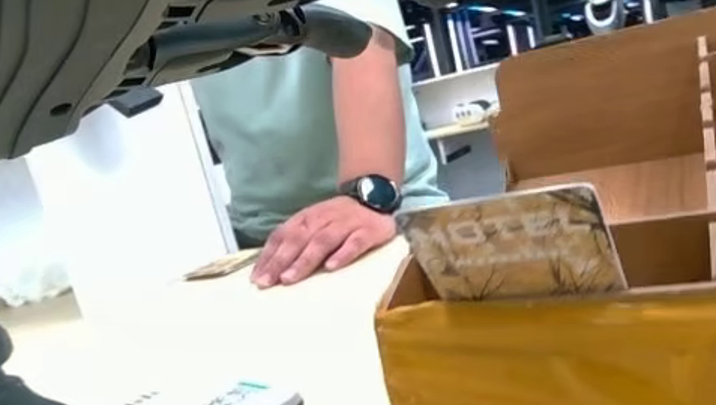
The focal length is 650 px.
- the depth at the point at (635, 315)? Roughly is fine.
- 15 centimeters
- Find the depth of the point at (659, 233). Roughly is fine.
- 17 centimeters
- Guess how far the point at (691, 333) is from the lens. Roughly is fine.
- 14 centimeters
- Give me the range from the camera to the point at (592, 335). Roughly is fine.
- 15 centimeters
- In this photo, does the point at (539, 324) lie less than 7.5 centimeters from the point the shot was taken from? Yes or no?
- no
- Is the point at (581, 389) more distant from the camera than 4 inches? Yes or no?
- yes
